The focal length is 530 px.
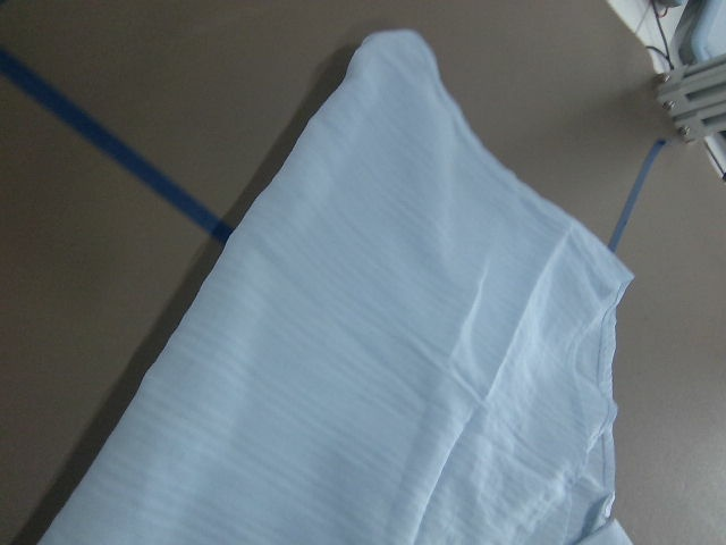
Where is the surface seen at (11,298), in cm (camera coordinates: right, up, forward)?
(-14.5, -0.9, 21.7)

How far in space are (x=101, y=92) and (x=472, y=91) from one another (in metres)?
0.238

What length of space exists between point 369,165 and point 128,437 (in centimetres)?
19.2

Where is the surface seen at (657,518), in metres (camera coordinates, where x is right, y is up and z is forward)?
(0.249, -0.205, 0.444)

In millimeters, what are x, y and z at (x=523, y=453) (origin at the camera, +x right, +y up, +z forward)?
(108, -120, 356)

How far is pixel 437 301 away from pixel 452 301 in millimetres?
11

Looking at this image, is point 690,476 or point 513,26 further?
point 690,476

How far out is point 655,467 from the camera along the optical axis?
45.0cm

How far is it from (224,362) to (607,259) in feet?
1.074

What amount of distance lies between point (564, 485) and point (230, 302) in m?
0.273

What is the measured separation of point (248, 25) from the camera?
284mm

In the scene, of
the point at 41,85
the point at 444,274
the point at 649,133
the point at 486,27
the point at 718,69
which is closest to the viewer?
the point at 41,85

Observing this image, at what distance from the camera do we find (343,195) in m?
0.301

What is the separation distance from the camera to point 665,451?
0.460 meters

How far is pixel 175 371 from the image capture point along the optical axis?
0.818 feet

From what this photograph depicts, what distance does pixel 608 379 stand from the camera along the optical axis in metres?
0.425

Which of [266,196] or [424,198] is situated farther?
[424,198]

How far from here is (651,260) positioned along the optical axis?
47.2 cm

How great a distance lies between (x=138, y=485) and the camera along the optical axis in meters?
0.237

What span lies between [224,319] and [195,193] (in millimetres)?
64

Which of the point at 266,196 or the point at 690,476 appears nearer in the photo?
the point at 266,196

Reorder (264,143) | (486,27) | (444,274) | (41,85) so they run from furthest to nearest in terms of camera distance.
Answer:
1. (486,27)
2. (444,274)
3. (264,143)
4. (41,85)

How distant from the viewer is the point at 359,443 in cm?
29.9
